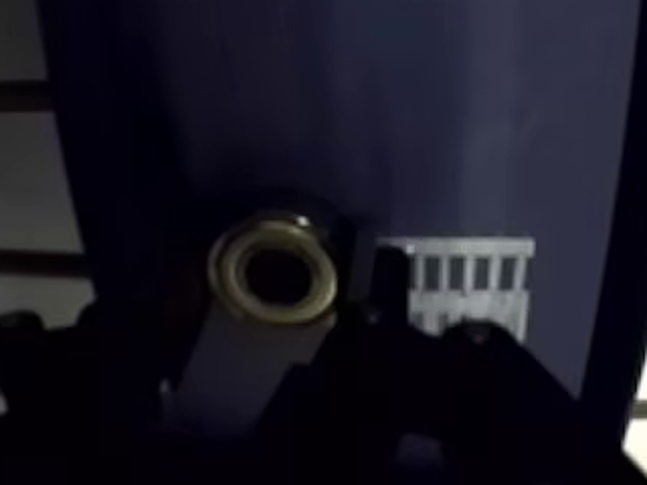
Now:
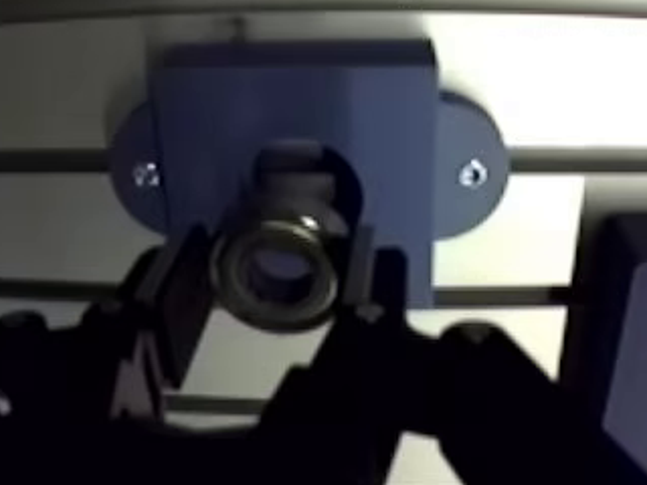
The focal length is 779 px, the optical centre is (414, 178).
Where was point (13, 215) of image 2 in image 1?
out of view
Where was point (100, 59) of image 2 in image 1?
out of view
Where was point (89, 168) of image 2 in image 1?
out of view
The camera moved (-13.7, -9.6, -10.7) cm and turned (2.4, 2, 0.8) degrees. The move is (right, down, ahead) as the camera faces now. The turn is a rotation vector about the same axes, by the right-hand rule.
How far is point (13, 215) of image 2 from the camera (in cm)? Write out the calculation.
Match in image 1: out of view, so can't triangulate
Depth by eye ~ 23.6 cm
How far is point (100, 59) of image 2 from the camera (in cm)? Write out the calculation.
Match in image 1: out of view, so can't triangulate
Depth by eye ~ 21.5 cm
